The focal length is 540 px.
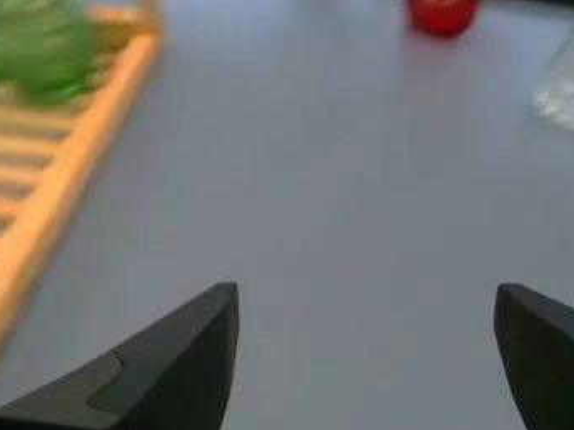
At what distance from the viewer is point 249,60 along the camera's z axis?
436 millimetres

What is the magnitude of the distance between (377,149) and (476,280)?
117mm

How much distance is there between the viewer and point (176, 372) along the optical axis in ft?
0.238

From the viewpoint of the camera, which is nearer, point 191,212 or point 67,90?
point 191,212

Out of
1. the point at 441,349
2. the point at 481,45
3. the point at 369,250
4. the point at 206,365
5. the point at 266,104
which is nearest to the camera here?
the point at 206,365

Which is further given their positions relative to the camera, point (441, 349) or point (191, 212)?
point (191, 212)

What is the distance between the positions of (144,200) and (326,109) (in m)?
0.150

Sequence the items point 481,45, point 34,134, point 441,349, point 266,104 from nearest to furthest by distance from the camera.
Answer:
1. point 441,349
2. point 34,134
3. point 266,104
4. point 481,45

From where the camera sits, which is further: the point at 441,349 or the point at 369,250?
the point at 369,250

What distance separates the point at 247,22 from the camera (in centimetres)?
47.6

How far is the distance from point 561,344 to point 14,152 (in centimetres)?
34.7

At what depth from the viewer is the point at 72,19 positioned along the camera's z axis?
35.3cm

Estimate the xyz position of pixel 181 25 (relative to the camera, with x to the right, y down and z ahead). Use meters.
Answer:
(-0.090, -0.163, 0.466)

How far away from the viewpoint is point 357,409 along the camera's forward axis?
0.809 ft

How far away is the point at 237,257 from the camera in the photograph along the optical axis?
0.302m

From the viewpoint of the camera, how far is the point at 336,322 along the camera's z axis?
0.908 ft

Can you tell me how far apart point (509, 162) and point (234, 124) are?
0.635ft

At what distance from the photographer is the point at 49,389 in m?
0.065

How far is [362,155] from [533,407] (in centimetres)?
28.5

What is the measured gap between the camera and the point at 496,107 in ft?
1.340

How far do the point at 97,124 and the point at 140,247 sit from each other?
0.314ft

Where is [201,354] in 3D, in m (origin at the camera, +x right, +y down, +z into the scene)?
(-0.013, 0.021, 0.082)

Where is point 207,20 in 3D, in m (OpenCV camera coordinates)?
(-0.069, -0.170, 0.475)
